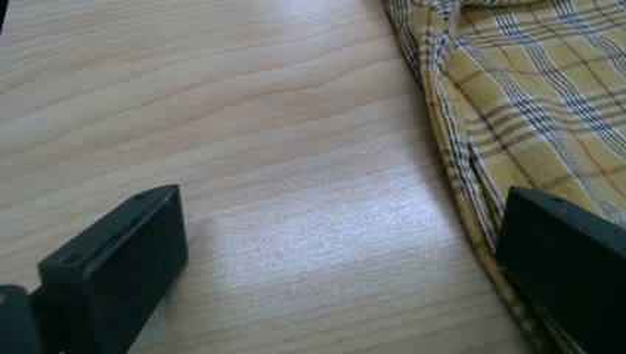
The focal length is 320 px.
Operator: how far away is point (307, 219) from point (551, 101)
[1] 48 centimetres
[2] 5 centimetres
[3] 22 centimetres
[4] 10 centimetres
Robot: [4] 10 centimetres
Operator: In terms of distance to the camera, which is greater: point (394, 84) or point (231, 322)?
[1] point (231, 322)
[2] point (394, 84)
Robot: [2] point (394, 84)
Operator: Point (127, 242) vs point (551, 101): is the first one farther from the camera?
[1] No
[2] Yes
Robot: [1] No
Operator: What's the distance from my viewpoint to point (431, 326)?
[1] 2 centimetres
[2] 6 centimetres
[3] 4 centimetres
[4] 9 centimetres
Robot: [4] 9 centimetres
